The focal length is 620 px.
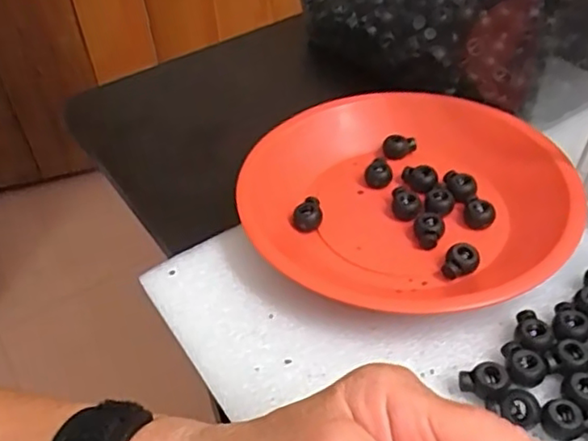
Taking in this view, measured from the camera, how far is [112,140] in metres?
0.52

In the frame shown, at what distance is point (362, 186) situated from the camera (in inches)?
15.87

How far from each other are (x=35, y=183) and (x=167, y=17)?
0.63m

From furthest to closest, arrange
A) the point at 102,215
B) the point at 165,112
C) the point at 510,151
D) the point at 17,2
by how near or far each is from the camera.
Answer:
the point at 102,215
the point at 17,2
the point at 165,112
the point at 510,151

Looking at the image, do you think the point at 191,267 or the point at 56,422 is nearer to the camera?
the point at 56,422

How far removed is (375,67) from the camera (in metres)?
0.51

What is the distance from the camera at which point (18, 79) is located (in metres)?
1.38

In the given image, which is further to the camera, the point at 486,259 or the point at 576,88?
the point at 576,88

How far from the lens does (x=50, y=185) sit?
63.02 inches

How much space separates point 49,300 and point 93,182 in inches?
14.15

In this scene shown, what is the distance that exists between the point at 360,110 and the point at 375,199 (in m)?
0.08

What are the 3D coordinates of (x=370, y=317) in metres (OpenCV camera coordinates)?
(0.041, 0.052, 0.331)

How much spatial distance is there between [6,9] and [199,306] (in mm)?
1185

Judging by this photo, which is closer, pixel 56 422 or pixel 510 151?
pixel 56 422

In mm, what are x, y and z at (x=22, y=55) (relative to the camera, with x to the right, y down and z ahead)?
(-599, -364, 1345)

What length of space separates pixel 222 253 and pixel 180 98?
20.7 cm

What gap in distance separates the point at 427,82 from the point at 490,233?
151mm

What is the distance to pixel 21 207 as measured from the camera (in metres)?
1.55

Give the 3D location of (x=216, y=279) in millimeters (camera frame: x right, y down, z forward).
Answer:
(-45, 34, 357)

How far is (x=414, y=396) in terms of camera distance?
217 millimetres

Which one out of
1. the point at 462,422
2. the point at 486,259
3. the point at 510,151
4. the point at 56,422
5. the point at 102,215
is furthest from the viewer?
the point at 102,215

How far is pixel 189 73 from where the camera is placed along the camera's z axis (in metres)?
0.55

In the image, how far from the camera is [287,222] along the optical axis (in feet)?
1.25
